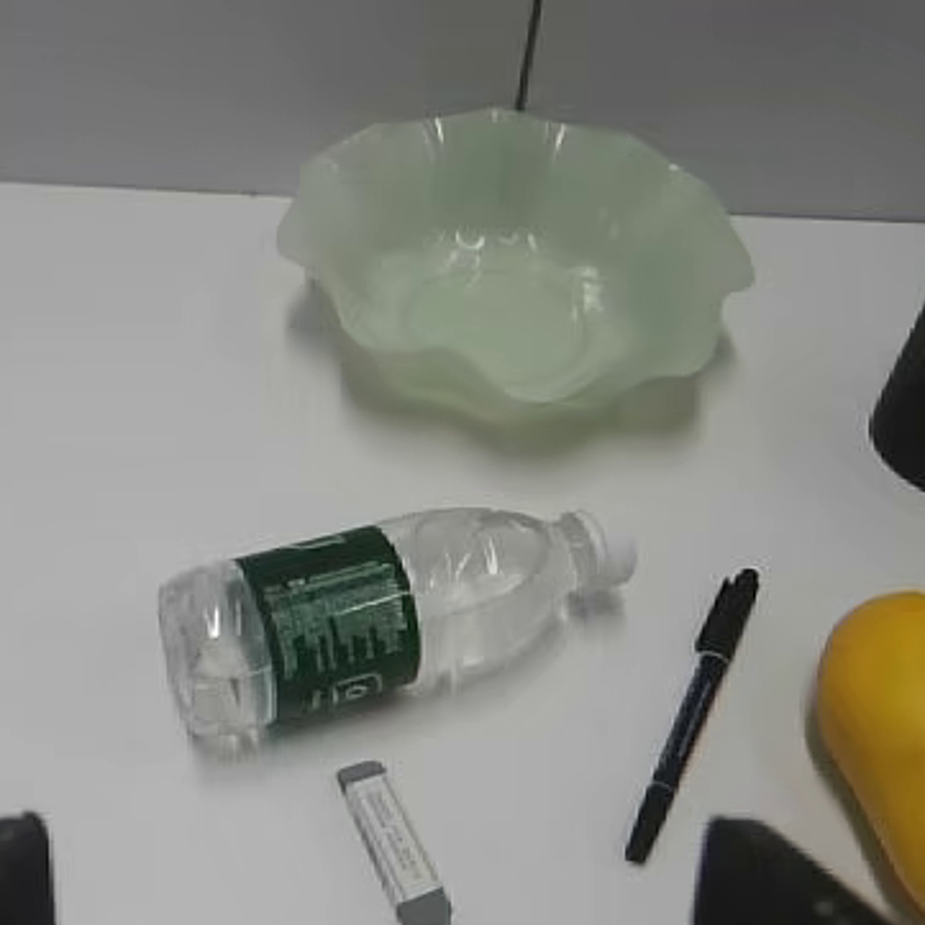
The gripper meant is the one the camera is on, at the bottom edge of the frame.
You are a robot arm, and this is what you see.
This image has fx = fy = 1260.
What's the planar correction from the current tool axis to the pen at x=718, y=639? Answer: It's 5.4 in right and 4.8 in down in the gripper's frame.
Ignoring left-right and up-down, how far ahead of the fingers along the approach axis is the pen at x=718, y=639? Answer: I'd say 13.0 in.
